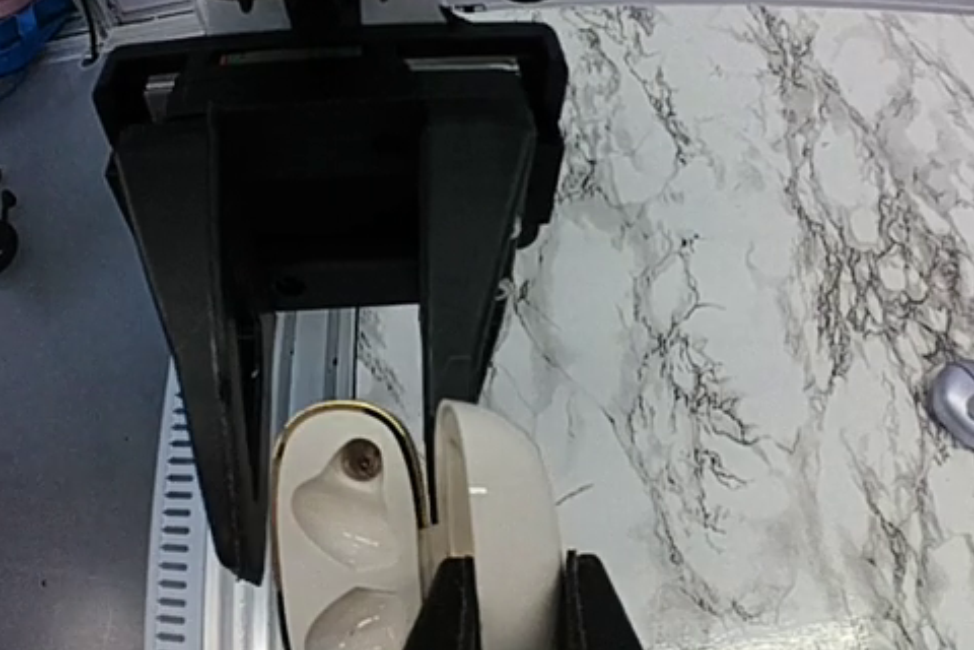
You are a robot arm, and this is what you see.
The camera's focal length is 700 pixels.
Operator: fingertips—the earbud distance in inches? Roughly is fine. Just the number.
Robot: 15
